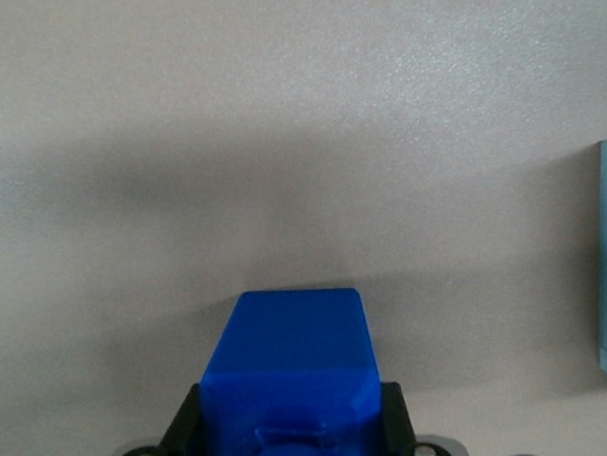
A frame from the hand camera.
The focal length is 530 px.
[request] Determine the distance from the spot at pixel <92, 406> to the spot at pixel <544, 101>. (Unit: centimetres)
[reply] 21.0cm.
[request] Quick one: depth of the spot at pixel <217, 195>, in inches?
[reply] 7.7in.
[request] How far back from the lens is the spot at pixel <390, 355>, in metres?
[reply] 0.207m.
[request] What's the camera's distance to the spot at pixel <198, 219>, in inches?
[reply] 7.8in.
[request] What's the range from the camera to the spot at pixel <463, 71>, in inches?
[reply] 7.3in.
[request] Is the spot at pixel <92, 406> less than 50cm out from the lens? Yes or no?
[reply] Yes.
